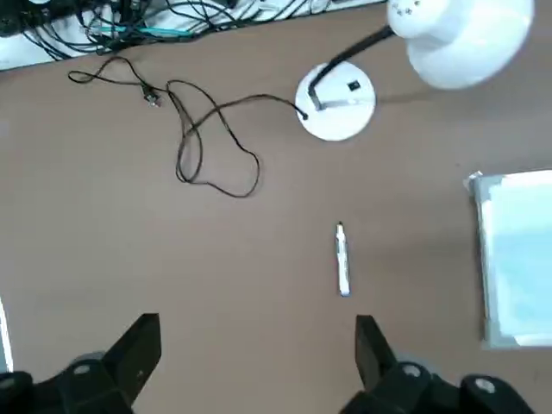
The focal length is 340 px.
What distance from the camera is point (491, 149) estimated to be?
576mm

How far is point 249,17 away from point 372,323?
2.120 ft

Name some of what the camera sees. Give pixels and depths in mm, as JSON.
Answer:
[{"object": "slim white marker", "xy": [342, 260], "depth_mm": 609}]

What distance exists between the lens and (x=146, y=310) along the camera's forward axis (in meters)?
0.667

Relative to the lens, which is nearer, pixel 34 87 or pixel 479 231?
pixel 479 231

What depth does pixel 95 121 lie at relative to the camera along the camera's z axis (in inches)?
26.34

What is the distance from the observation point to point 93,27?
25.70 inches

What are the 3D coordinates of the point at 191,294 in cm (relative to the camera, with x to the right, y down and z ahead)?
(-16.7, 16.2, 65.4)

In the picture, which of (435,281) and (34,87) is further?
(34,87)

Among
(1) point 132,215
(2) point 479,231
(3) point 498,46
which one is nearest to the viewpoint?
(3) point 498,46

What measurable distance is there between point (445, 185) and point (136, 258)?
600mm

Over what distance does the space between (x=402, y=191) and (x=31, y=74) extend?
0.775m

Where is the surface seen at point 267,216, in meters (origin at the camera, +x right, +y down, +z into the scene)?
(-0.018, 0.008, 0.631)

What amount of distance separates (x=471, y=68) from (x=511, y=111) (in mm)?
321

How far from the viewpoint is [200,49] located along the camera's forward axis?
0.637 m

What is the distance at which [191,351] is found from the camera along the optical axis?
2.154 feet

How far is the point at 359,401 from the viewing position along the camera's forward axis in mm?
76

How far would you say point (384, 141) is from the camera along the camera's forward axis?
0.599 meters
